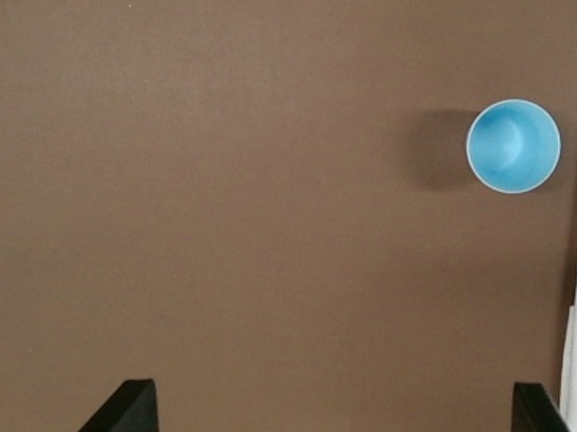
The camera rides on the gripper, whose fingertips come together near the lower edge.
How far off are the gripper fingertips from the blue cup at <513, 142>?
Close to 45 cm.

